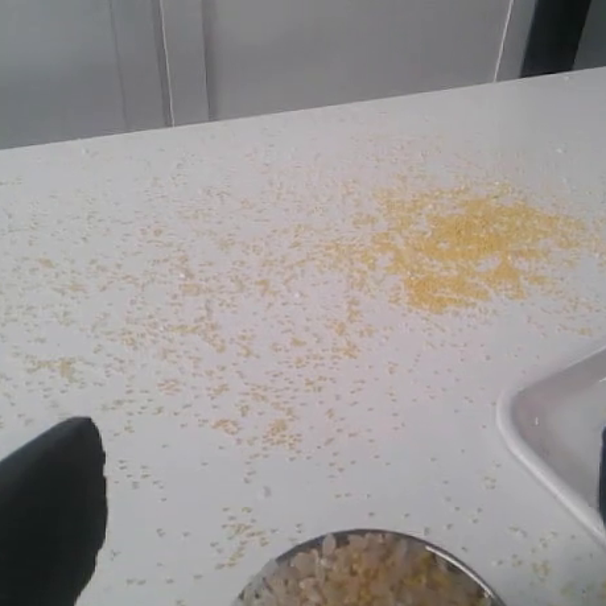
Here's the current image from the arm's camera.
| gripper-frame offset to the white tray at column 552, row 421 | 4 inches right; 3 inches down; 6 inches forward. |
